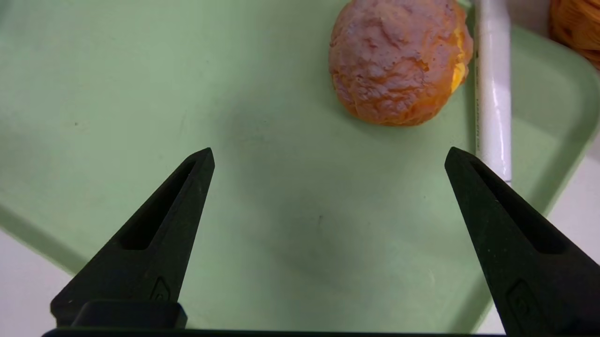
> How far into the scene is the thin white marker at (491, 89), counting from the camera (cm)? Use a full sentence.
Relative to the camera, the thin white marker at (491, 89) sits at a depth of 16.1 cm.
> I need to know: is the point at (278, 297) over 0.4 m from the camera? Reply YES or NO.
NO.
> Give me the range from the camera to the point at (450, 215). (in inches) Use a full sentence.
The point at (450, 215) lies at roughly 7.3 in from the camera.
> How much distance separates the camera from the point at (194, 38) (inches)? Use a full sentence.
The depth of the point at (194, 38) is 7.9 in.
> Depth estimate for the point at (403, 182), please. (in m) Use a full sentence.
The camera is separated from the point at (403, 182) by 0.188 m.
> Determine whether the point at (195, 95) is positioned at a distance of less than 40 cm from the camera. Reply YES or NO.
YES.
